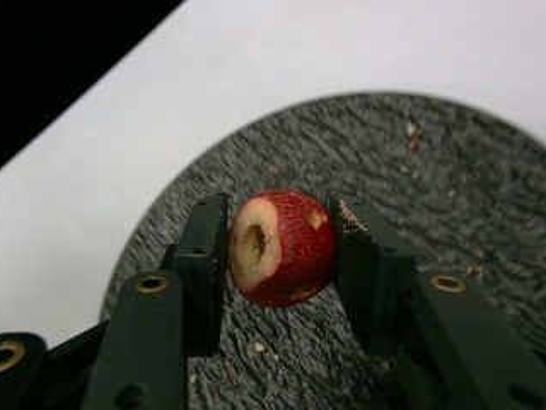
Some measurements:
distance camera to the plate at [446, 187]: 159 millimetres.
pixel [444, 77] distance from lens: 219 millimetres.
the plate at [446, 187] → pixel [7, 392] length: 159 millimetres.
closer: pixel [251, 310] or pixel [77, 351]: Pixel [77, 351].
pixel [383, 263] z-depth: 73 millimetres.
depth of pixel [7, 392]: 48 millimetres.
